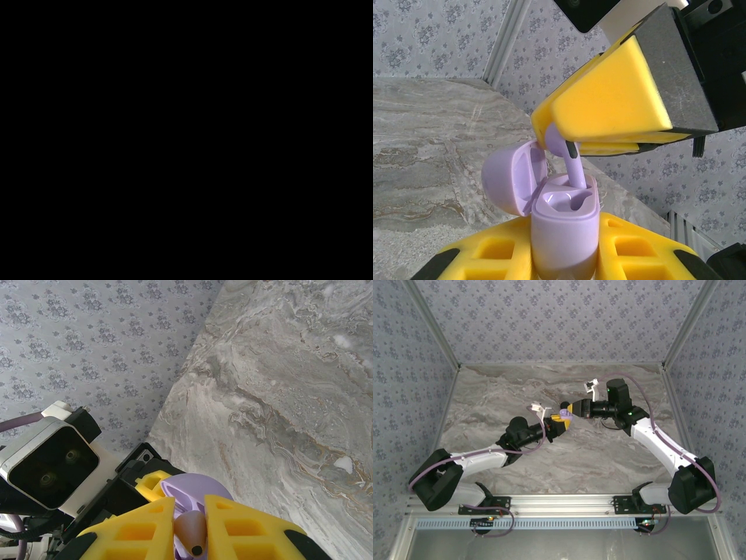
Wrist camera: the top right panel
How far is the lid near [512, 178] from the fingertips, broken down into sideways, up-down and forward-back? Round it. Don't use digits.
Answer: Left by two centimetres, up by three centimetres and back by one centimetre.
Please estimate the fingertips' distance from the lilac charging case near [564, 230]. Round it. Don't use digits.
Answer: Three centimetres.
